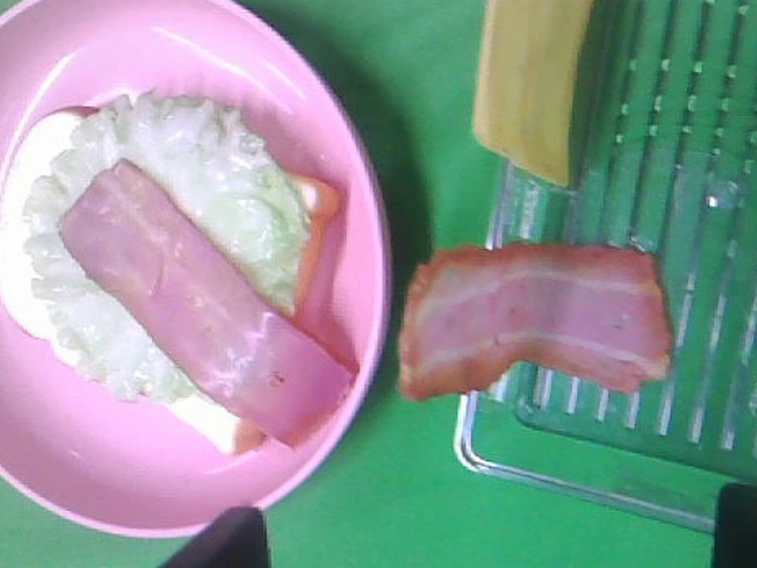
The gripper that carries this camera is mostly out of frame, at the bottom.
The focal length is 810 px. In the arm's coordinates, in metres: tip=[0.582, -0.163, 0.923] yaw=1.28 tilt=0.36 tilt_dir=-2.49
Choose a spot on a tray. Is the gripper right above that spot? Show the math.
Tray: at (725, 84)
Going straight down, the gripper lands at: (609, 356)
Offset right in the image ≈ 0.034 m
Offset up in the image ≈ 0.094 m
Image right, in the arm's axes = (cos(yaw), sin(yaw)) = (cos(1.28), sin(1.28)) = (0.287, 0.958)
Image up, in the arm's axes = (-sin(yaw), cos(yaw)) = (-0.958, 0.287)
Move = offset right × image right + offset up × image up = 0.034 × (0.287, 0.958) + 0.094 × (-0.958, 0.287) = (-0.080, 0.060) m
Goal = tip + move = (0.582, -0.163) + (-0.080, 0.060) = (0.502, -0.103) m
Length of the move = √((-0.080)² + 0.060²) = 0.100 m
Lined up (within 0.02 m)? 0.100 ≥ 0.02, so no
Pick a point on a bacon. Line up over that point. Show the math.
Bacon: at (576, 310)
Going straight down, the gripper lands at: (609, 356)
Offset right in the image ≈ -0.012 m
Offset up in the image ≈ 0.016 m
Image right, in the arm's axes = (cos(yaw), sin(yaw)) = (cos(1.28), sin(1.28)) = (0.287, 0.958)
Image up, in the arm's axes = (-sin(yaw), cos(yaw)) = (-0.958, 0.287)
Move = offset right × image right + offset up × image up = -0.012 × (0.287, 0.958) + 0.016 × (-0.958, 0.287) = (-0.019, -0.007) m
Goal = tip + move = (0.582, -0.163) + (-0.019, -0.007) = (0.563, -0.170) m
Length of the move = √((-0.019)² + (-0.007)²) = 0.02025 m
Already lined up (within 0.02 m)? 0.02025 ≥ 0.02, so no
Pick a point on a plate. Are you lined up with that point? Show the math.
Plate: at (113, 465)
Going straight down, the gripper lands at: (609, 356)
Offset right in the image ≈ -0.200 m
Offset up in the image ≈ -0.055 m
Image right, in the arm's axes = (cos(yaw), sin(yaw)) = (cos(1.28), sin(1.28)) = (0.287, 0.958)
Image up, in the arm's axes = (-sin(yaw), cos(yaw)) = (-0.958, 0.287)
Move = offset right × image right + offset up × image up = -0.200 × (0.287, 0.958) + (-0.055) × (-0.958, 0.287) = (-0.005, -0.207) m
Goal = tip + move = (0.582, -0.163) + (-0.005, -0.207) = (0.577, -0.370) m
Length of the move = √((-0.005)² + (-0.207)²) = 0.207 m
Lined up (within 0.02 m)? 0.207 ≥ 0.02, so no
